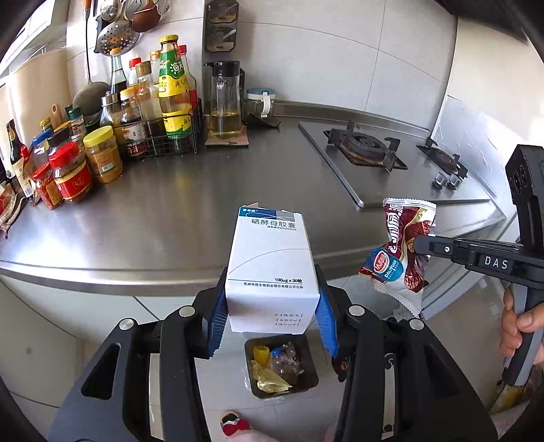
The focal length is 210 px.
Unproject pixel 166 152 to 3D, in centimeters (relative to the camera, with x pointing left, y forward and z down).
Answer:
(23.7, 41.1, -14.8)

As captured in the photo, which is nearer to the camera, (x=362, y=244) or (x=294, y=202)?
(x=362, y=244)

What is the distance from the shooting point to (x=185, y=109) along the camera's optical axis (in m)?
0.359

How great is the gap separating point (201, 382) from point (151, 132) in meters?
0.965

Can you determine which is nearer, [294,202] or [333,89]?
[294,202]

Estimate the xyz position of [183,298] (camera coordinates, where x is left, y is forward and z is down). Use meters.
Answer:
(0.113, 0.235, 0.101)

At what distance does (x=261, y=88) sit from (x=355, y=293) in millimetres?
623

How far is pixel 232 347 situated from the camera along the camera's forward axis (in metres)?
0.658

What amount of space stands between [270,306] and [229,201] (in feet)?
0.802

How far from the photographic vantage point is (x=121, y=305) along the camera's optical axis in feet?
0.987

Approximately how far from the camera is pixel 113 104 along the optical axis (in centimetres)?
30.4

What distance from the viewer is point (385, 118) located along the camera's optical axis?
2.337 feet

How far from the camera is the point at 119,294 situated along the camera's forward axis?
21.5 cm

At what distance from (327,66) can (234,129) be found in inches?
16.64

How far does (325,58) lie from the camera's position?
538 mm

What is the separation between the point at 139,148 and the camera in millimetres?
378

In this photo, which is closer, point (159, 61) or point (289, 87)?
point (159, 61)
